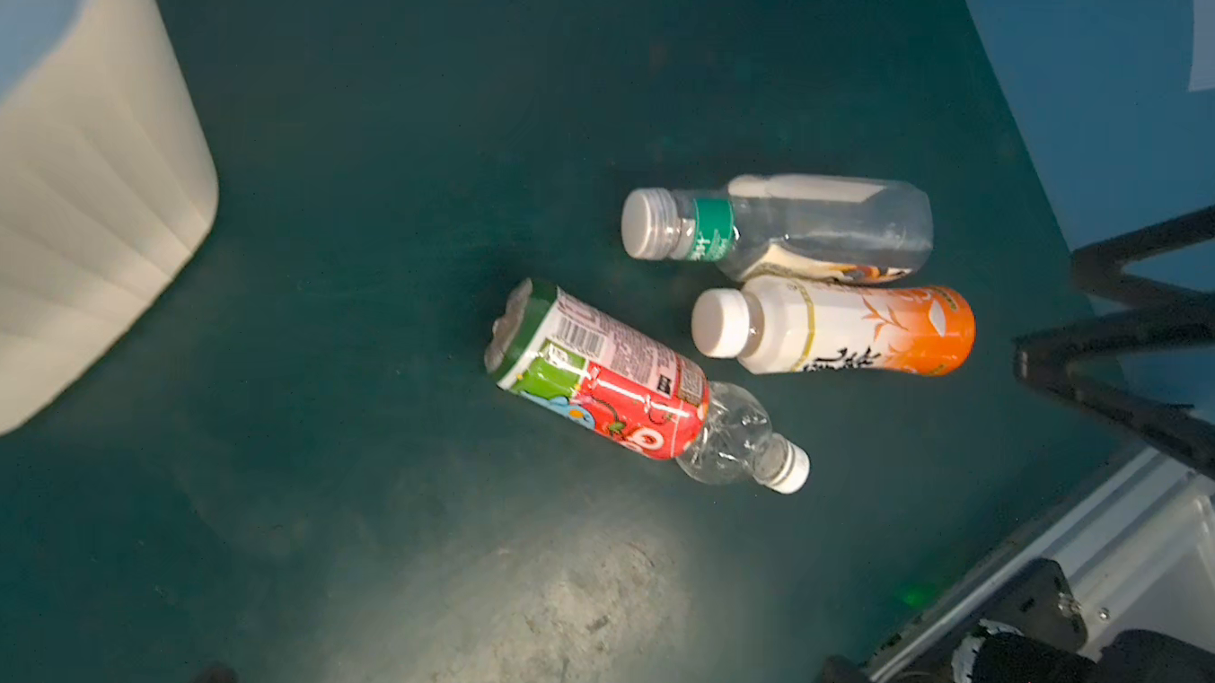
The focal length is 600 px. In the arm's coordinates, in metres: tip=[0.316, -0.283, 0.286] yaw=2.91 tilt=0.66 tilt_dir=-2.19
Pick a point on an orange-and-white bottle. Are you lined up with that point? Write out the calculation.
Orange-and-white bottle: at (782, 322)
Spot straight below the gripper: (397, 471)
Gap right in the image ≈ 0.222 m
Gap up in the image ≈ 0.081 m
Image right, in the arm's axes = (cos(yaw), sin(yaw)) = (cos(2.91), sin(2.91)) = (-0.973, 0.230)
Image up, in the arm's axes = (-sin(yaw), cos(yaw)) = (-0.230, -0.973)
Move = gap right · image right + gap up · image up = 0.222 · (-0.973, 0.230) + 0.081 · (-0.230, -0.973) = (-0.235, -0.028) m
New position = tip + move = (0.316, -0.283) + (-0.235, -0.028) = (0.081, -0.311) m
Distance to move = √((-0.235)² + (-0.028)²) = 0.237 m
Lined up (within 0.02 m)? 0.237 ≥ 0.02, so no
